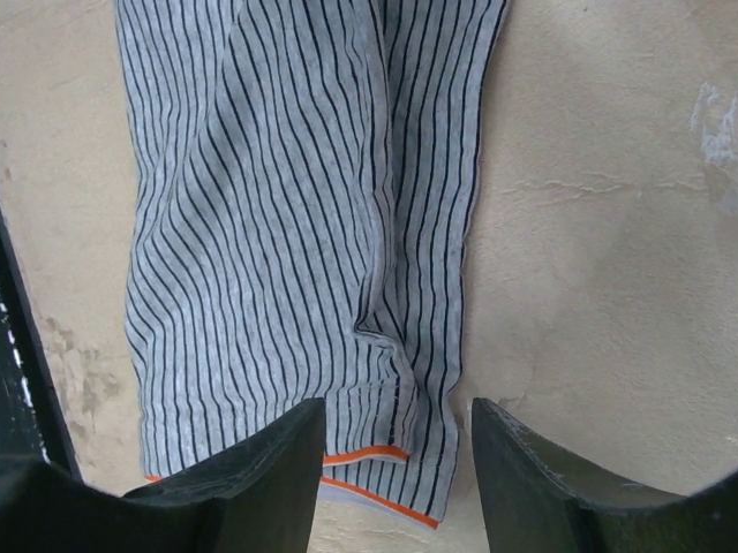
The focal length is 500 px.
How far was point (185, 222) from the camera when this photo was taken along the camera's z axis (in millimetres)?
225

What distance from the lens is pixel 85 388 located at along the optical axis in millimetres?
299

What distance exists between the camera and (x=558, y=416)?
17.1 centimetres

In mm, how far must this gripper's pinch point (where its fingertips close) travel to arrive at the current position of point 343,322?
64

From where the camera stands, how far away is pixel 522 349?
176mm

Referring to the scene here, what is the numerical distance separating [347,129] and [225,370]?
0.384 feet

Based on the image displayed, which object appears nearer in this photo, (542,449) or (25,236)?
(542,449)

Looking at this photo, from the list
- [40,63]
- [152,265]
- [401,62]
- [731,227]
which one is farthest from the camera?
[40,63]

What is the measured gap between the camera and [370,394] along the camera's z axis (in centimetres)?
18.6

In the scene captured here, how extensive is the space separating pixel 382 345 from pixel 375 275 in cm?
2.5

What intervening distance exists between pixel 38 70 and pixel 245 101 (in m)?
0.187

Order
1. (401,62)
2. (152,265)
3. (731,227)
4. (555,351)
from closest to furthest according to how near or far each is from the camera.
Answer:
(731,227) < (555,351) < (401,62) < (152,265)

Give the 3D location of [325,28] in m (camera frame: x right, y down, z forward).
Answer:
(-0.016, -0.094, 0.192)

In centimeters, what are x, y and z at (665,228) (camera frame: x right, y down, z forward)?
(9.5, -1.5, 15.4)

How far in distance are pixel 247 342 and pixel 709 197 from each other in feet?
0.599

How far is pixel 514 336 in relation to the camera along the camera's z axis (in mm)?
178

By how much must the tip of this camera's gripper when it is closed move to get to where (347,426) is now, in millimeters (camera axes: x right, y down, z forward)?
(-15, 18, 40)

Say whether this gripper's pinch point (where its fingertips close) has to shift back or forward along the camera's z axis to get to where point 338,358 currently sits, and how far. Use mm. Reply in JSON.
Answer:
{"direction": "forward", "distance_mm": 57}

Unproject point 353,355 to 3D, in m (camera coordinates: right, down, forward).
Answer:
(-0.006, 0.031, 0.199)

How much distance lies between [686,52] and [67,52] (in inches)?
12.44

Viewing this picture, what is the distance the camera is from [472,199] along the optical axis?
0.592ft

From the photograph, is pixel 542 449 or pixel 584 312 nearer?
pixel 542 449

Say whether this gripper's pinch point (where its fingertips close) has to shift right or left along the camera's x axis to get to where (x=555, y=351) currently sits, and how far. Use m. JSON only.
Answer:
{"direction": "right", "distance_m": 0.058}

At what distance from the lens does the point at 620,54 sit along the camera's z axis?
15.9 centimetres

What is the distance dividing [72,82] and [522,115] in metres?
0.261

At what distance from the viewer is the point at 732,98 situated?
0.473 ft

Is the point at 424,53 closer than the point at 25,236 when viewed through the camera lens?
Yes
